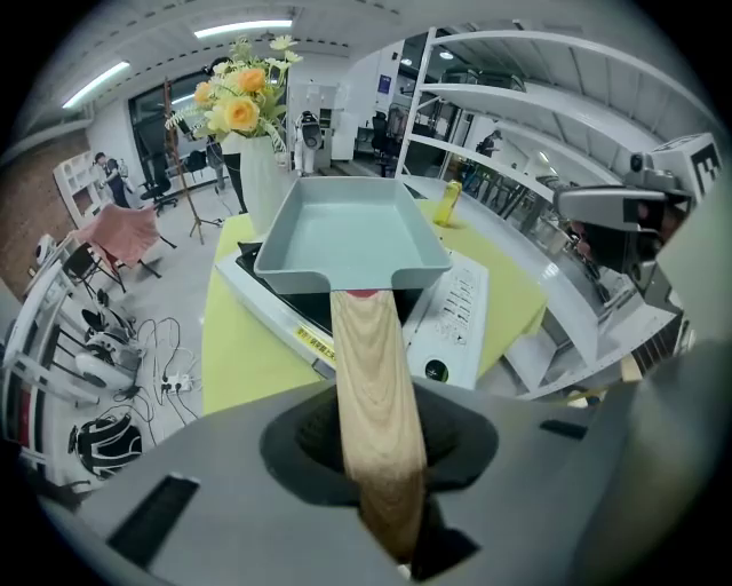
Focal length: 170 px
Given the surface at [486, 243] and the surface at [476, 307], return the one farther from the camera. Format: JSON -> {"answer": "surface at [486, 243]"}
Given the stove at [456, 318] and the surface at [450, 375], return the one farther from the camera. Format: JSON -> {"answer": "stove at [456, 318]"}
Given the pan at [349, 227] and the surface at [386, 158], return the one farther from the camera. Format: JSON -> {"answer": "surface at [386, 158]"}
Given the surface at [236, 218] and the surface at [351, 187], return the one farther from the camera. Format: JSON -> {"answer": "surface at [236, 218]"}
